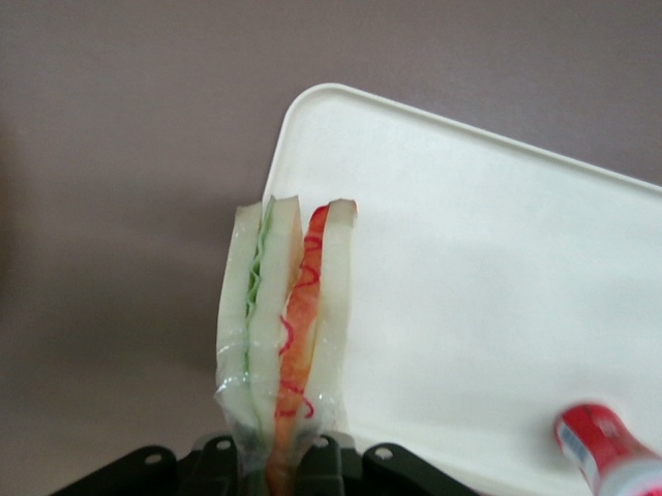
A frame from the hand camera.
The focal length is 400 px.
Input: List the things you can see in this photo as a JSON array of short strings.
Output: ["wrapped sandwich", "white tray", "red and white can or bottle-like object", "black gripper", "plain greyish-brown surface"]
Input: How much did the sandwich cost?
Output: Can't tell from the photo.
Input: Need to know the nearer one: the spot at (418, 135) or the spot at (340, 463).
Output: the spot at (340, 463)
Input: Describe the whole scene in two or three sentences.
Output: A black gripper at the bottom of the view is at the lower end of a sandwich in clear wrapping, next to the edge of a white tray. A red and white object that looks like a can or small bottle is at the lower right, over the tray. The surface around the tray is a plain greyish brown.
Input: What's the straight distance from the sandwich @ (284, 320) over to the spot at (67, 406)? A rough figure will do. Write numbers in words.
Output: thirty-three centimetres
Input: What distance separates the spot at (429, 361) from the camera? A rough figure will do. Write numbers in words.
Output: thirty-two centimetres
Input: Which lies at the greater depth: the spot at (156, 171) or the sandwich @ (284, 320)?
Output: the spot at (156, 171)
